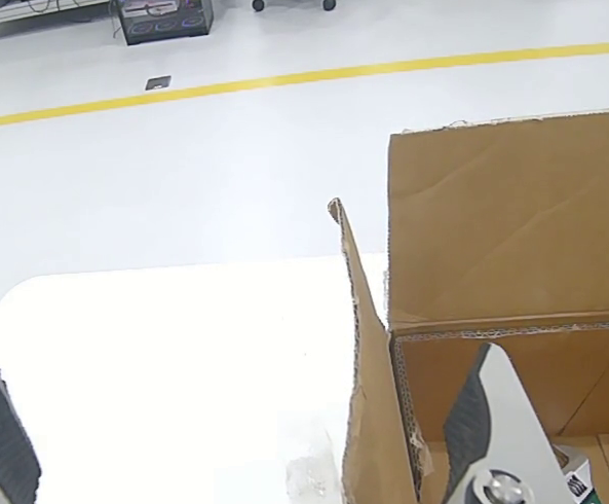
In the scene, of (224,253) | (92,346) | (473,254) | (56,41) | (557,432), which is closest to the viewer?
(473,254)

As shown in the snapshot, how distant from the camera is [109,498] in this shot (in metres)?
0.394

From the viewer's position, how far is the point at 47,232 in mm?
1617

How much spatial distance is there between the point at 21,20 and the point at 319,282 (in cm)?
349.8

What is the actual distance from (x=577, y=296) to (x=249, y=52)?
7.895 feet

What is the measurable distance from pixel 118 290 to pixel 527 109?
6.014 ft

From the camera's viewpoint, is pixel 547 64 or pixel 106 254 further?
pixel 547 64

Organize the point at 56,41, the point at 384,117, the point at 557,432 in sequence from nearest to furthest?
the point at 557,432 → the point at 384,117 → the point at 56,41

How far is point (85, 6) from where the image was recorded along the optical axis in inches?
123.66

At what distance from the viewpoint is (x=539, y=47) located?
7.659 ft

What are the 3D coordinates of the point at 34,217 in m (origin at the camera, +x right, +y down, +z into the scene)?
(-0.972, -0.136, 1.683)

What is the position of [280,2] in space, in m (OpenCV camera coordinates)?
(-0.138, -1.360, 2.886)

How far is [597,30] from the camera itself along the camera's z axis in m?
2.430

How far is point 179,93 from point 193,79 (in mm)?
117

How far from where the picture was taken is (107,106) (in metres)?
2.215

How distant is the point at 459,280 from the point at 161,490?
0.302m

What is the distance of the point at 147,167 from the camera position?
6.102 ft

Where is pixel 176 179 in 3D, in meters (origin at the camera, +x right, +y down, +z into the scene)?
(-0.465, -0.265, 1.794)

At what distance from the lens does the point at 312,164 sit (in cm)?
181.0

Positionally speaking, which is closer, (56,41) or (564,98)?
(564,98)

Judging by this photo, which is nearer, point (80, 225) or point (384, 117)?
point (80, 225)

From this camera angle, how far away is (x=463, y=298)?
1.064 feet

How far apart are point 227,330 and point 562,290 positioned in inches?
12.67
